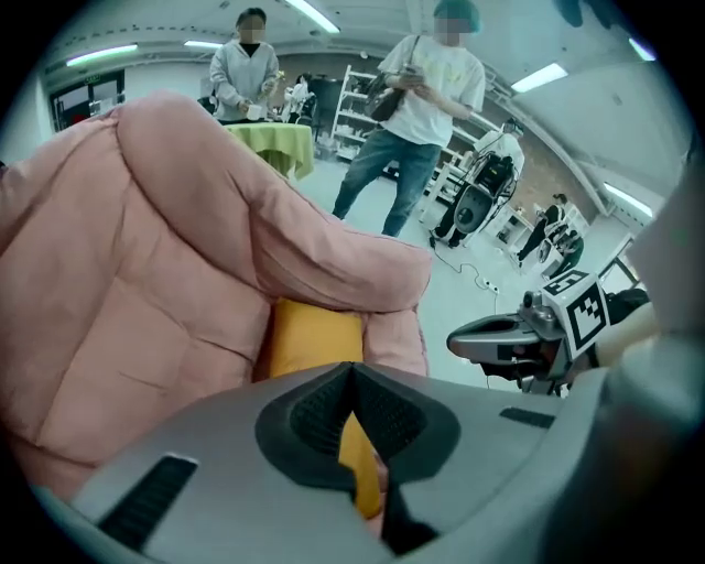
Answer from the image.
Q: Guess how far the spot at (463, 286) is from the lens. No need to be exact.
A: about 138 centimetres
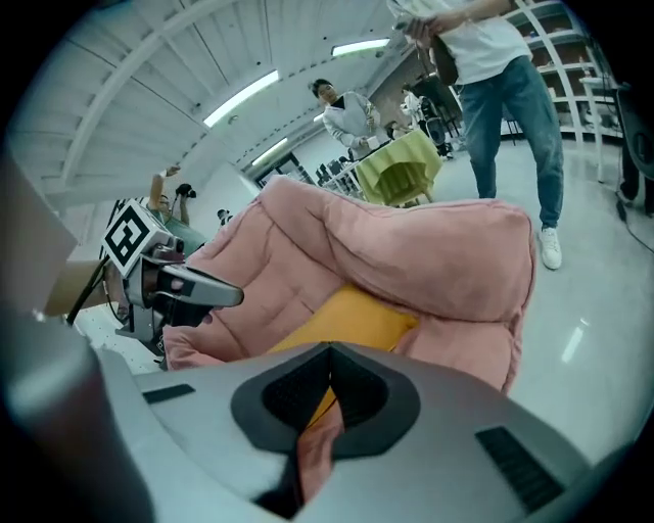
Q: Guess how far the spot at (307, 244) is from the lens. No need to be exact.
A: about 45 centimetres
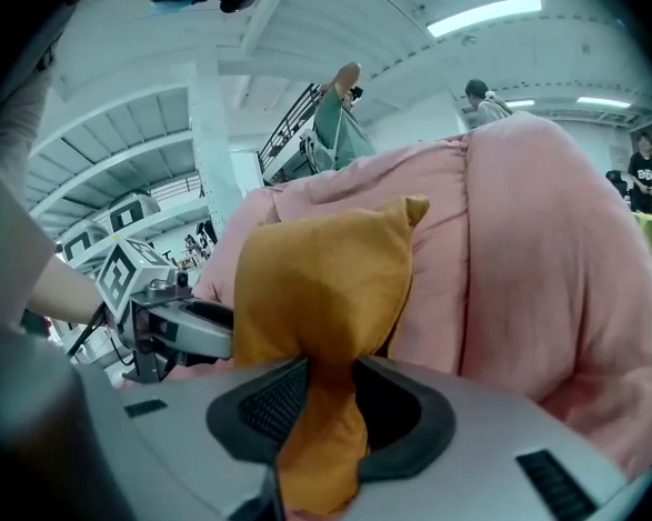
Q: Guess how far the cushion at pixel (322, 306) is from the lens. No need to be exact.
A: about 10 centimetres
